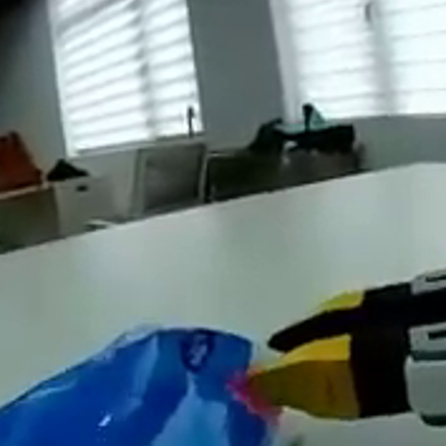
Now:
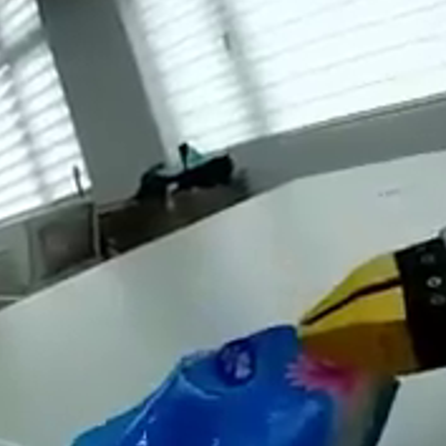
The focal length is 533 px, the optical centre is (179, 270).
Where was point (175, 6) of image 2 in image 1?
out of view
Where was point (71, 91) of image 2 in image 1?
[198, 32]
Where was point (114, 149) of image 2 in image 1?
[234, 96]
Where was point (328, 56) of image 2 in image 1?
out of view
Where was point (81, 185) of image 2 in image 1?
[193, 126]
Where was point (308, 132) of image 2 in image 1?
[434, 119]
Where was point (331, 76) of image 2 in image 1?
out of view
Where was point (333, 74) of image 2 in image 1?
out of view
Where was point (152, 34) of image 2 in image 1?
out of view
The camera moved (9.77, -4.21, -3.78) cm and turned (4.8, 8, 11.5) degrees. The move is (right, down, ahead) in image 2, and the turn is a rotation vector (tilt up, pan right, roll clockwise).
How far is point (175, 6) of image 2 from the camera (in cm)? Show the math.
In image 1: out of view, so can't triangulate
Estimated depth: about 268.5 cm
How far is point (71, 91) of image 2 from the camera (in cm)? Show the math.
In image 1: (198, 32)
Lens distortion: too large to triangulate
Estimated depth: about 344.8 cm
